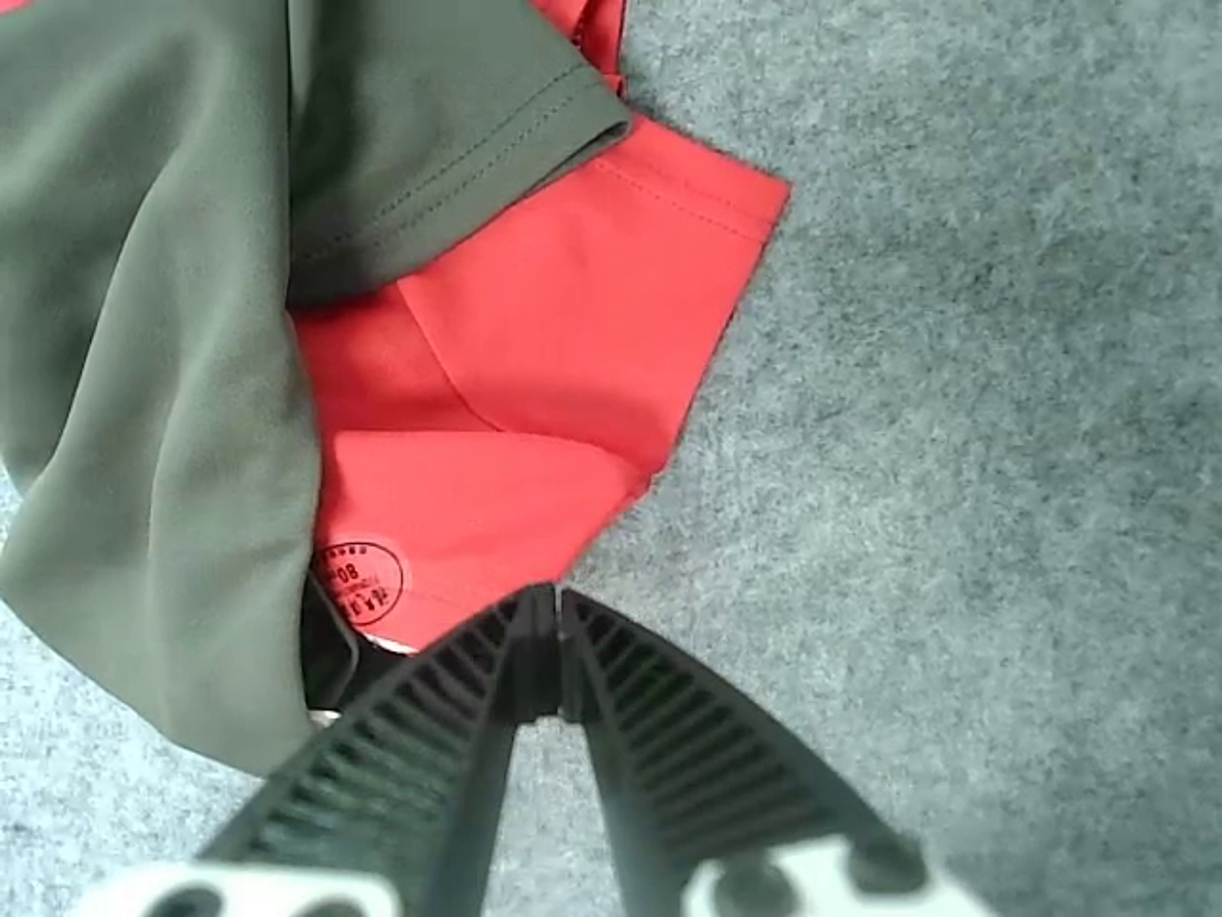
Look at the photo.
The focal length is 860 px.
farther item, the red shirt at (556, 365) vs the olive-green shirt at (155, 325) - the red shirt
length (the red shirt at (556, 365)) - 13.5 centimetres
straight-line distance the olive-green shirt at (155, 325) to the red shirt at (556, 365) - 9.9 centimetres
the red shirt at (556, 365) width (real) - 8.2 centimetres
